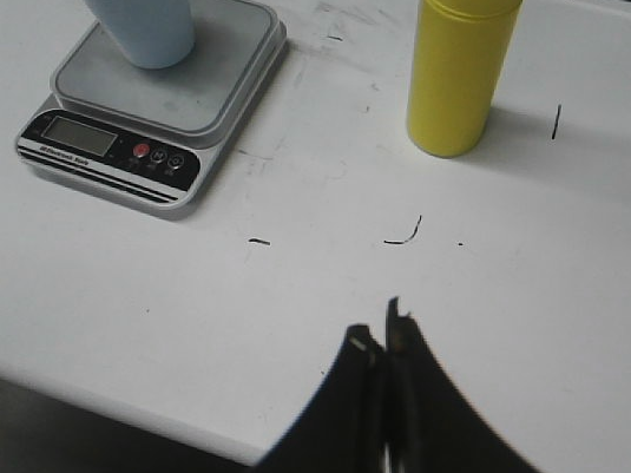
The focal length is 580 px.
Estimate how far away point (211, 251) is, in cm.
41.9
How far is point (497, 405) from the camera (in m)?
0.369
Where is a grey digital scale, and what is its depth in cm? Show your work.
Location: (133, 136)
Edges: (75, 47), (232, 134)
Apparent size = sqrt((232 - 75)**2 + (134 - 47)**2) = 179 px
Physical size ~ 14.7 cm
Depth = focal length * physical size / apparent size = 580 * 14.7 / 179 = 47.6 cm
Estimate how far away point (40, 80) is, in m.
0.497
